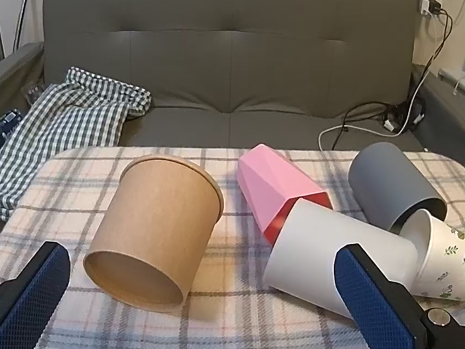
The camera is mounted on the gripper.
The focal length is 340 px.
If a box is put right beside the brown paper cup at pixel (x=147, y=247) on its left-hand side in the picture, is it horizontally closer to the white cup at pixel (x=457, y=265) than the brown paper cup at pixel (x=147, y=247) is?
no
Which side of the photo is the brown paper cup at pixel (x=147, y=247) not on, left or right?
right
